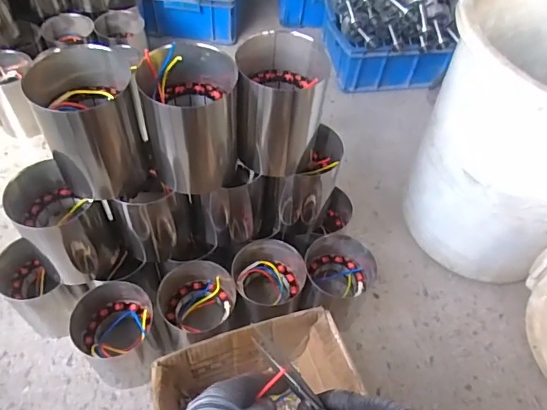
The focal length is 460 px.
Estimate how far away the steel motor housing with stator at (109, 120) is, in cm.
61.6
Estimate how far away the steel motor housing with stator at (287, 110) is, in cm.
66.8
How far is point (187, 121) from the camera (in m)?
0.581
